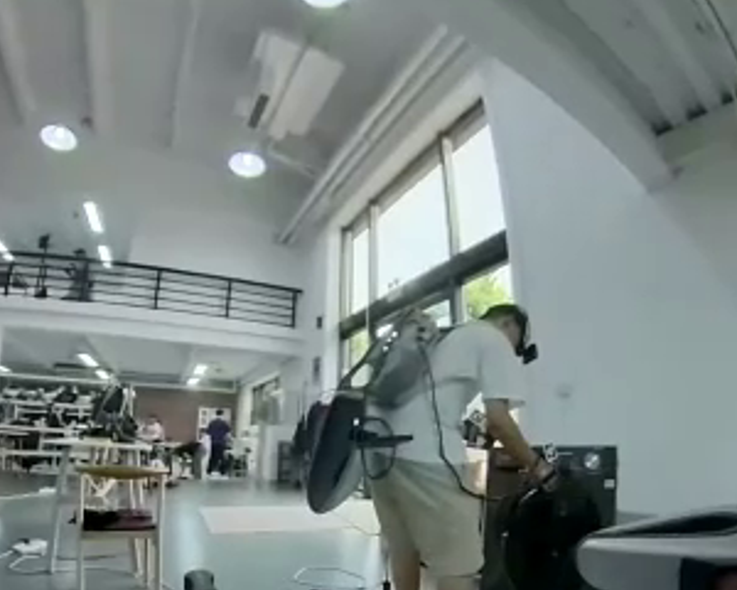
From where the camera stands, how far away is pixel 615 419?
203.8cm

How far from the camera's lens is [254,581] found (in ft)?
5.22

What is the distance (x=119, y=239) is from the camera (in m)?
6.00

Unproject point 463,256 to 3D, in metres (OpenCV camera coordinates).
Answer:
(0.913, -0.383, 3.727)

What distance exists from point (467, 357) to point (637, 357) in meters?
1.47

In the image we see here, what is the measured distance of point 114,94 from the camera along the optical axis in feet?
16.71

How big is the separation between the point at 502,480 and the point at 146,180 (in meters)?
7.25

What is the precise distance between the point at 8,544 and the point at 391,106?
5.54m

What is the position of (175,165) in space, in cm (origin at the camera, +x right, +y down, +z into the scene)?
(-342.9, -255.0, 647.6)

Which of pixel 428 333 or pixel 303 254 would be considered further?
pixel 303 254

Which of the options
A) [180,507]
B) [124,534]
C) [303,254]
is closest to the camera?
[124,534]

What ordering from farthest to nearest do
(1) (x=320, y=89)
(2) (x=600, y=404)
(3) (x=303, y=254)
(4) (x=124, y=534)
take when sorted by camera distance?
(3) (x=303, y=254)
(1) (x=320, y=89)
(2) (x=600, y=404)
(4) (x=124, y=534)

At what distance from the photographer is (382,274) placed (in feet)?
17.35

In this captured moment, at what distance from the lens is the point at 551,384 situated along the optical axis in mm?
2465

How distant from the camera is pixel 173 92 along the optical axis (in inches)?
211.50

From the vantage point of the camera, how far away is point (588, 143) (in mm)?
2619

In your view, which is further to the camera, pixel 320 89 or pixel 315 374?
pixel 315 374

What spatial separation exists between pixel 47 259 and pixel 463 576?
724.1cm

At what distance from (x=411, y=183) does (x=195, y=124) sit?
3.62 metres

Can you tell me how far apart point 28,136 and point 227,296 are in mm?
4688

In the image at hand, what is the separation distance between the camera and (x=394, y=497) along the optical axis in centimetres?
117.7

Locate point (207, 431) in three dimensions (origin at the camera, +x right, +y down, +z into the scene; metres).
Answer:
(-2.760, 2.260, 5.676)

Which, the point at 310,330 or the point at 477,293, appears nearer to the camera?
the point at 477,293
